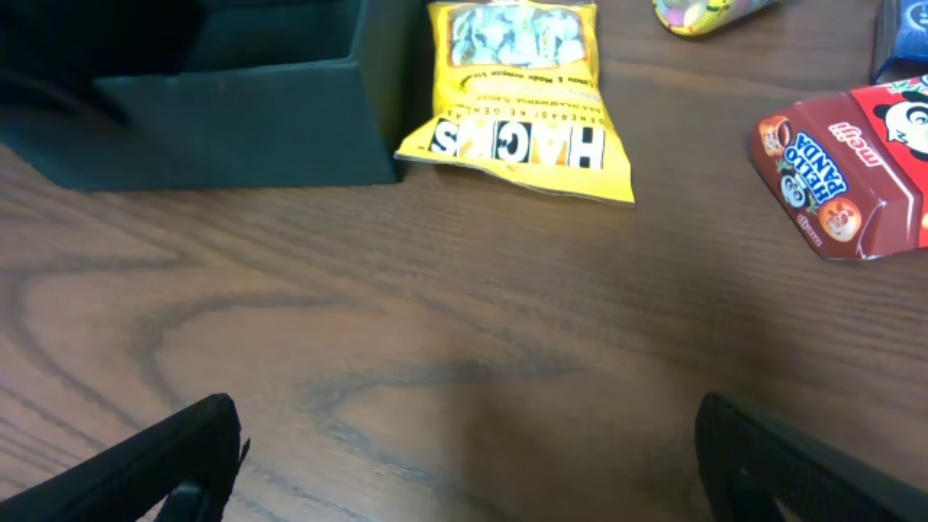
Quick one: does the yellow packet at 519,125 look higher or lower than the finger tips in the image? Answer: The yellow packet at 519,125 is higher in the image.
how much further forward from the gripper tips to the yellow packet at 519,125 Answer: Approximately 16.3 centimetres.
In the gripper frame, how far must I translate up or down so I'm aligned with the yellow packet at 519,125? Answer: I'd say 3.5 centimetres up.
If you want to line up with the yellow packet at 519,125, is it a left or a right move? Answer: Going by the photo, right.
